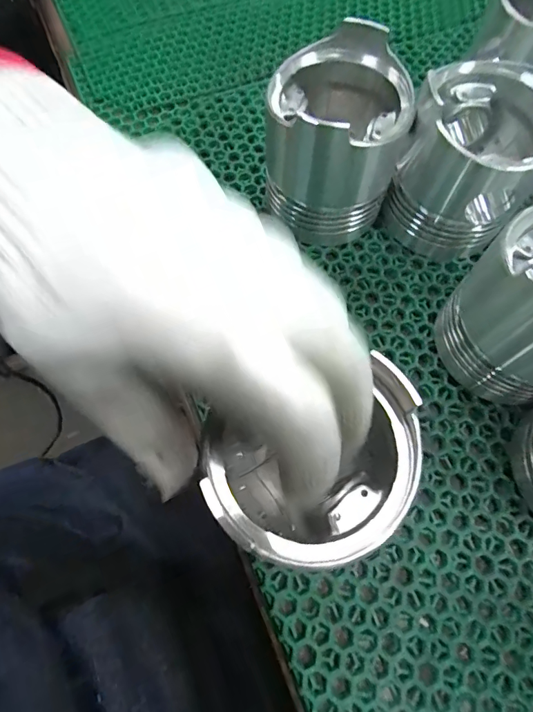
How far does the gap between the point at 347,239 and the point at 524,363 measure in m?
0.139

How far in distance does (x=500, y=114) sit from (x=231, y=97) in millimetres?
207

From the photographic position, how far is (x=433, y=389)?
0.832 ft

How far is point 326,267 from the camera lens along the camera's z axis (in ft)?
0.939

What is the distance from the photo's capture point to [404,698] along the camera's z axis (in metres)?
0.197

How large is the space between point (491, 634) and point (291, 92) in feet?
1.040

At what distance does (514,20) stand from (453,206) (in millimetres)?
135

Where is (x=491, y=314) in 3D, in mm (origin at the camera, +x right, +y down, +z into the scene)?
(122, -23, 221)

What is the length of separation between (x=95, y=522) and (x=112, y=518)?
0.046 feet

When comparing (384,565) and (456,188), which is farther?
(456,188)

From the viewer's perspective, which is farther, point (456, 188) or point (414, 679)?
point (456, 188)

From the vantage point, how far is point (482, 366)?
25.0 cm

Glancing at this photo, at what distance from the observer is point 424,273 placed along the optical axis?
284 millimetres

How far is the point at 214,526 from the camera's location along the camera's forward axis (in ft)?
1.217

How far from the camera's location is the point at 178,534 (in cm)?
36.8

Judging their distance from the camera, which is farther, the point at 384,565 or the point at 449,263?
the point at 449,263

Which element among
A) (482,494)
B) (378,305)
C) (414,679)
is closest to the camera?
(414,679)

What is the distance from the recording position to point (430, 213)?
275mm

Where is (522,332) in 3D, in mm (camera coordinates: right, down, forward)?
(130, -12, 209)

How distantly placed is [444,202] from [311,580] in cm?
24.0

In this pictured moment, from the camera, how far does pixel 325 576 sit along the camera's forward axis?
21.8 centimetres

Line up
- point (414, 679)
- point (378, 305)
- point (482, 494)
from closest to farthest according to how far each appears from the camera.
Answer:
point (414, 679)
point (482, 494)
point (378, 305)

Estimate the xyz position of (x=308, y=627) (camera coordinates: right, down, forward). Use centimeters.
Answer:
(2.2, 13.8, 20.9)
